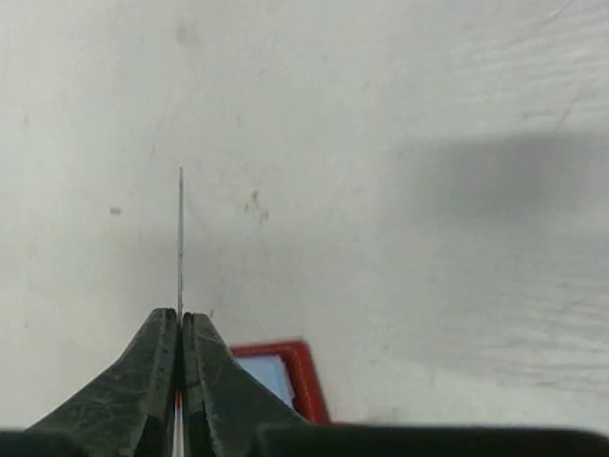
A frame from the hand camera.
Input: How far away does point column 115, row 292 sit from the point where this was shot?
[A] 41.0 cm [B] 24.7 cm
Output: A
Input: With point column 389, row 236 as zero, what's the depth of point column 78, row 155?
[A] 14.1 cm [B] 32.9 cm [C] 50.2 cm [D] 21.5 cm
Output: A
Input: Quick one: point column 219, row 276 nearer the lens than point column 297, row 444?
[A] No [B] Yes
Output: A
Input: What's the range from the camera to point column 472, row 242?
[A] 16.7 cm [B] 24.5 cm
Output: B
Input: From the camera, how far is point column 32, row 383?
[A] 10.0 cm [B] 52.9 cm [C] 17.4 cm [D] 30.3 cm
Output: B
